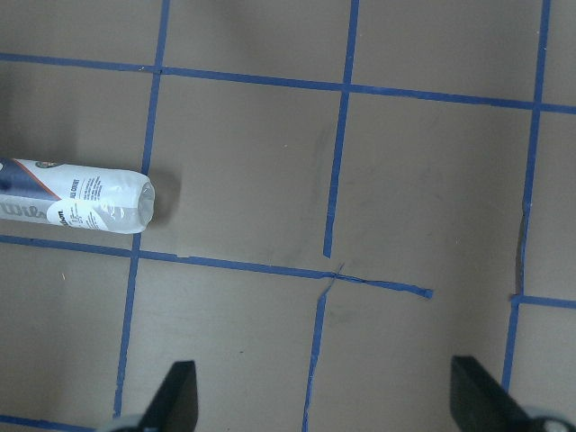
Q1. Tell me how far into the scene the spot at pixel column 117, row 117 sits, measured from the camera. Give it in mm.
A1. It's about 538 millimetres away.

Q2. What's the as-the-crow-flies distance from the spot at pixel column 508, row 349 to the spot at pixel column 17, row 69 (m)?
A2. I'd say 0.723 metres.

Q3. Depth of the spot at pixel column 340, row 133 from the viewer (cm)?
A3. Roughly 52.5 centimetres.

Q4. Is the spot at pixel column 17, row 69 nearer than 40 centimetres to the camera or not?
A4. Nope.

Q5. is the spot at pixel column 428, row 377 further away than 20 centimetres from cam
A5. Yep.

